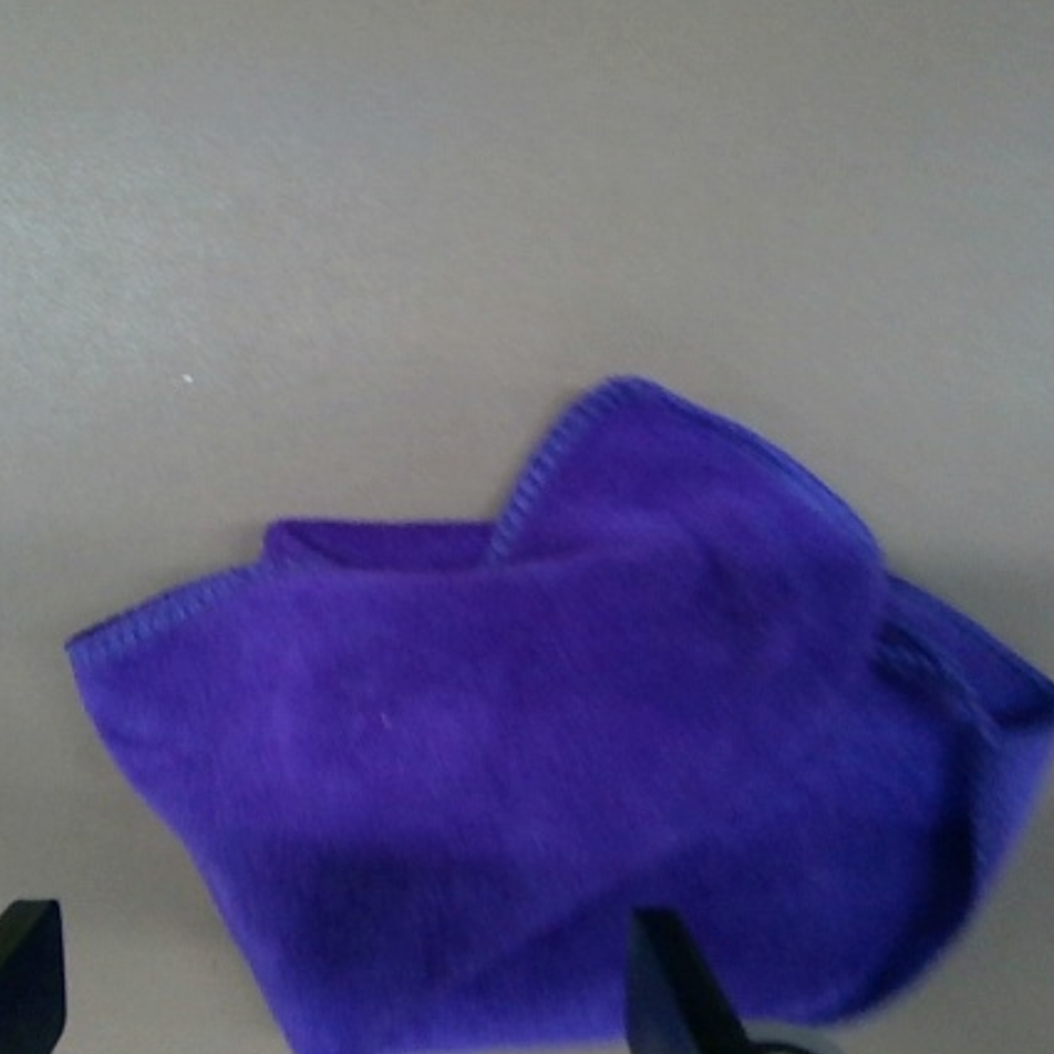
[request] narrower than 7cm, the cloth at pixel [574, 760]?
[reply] nope
